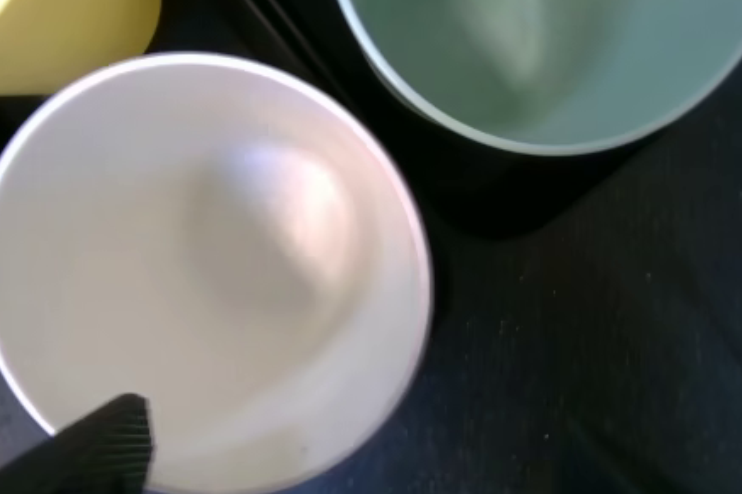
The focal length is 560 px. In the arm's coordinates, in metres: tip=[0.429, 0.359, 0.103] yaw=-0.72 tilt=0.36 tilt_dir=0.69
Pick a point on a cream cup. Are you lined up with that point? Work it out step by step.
Cream cup: at (233, 270)
Spot straight below the gripper: (340, 315)
Gap right in the picture ≈ -0.033 m
Gap up in the picture ≈ 0.011 m
Picture right, in the arm's axes = (cos(yaw), sin(yaw)) = (cos(-0.72), sin(-0.72)) = (0.752, -0.659)
Picture up, in the arm's axes = (-sin(yaw), cos(yaw)) = (0.659, 0.752)
Move = gap right · picture right + gap up · picture up = -0.033 · (0.752, -0.659) + 0.011 · (0.659, 0.752) = (-0.018, 0.030) m
Goal = tip + move = (0.429, 0.359) + (-0.018, 0.030) = (0.411, 0.389) m
Length of the move = √((-0.018)² + 0.030²) = 0.035 m
Lined up (within 0.02 m)? 0.035 ≥ 0.02, so no
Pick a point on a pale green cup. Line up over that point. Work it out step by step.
Pale green cup: at (559, 33)
Spot straight below the gripper: (340, 315)
Gap right in the picture ≈ 0.062 m
Gap up in the picture ≈ 0.082 m
Picture right, in the arm's axes = (cos(yaw), sin(yaw)) = (cos(-0.72), sin(-0.72)) = (0.752, -0.659)
Picture up, in the arm's axes = (-sin(yaw), cos(yaw)) = (0.659, 0.752)
Move = gap right · picture right + gap up · picture up = 0.062 · (0.752, -0.659) + 0.082 · (0.659, 0.752) = (0.101, 0.021) m
Goal = tip + move = (0.429, 0.359) + (0.101, 0.021) = (0.530, 0.380) m
Length of the move = √(0.101² + 0.021²) = 0.103 m
Lined up to begin with (within 0.02 m)? 0.103 ≥ 0.02, so no
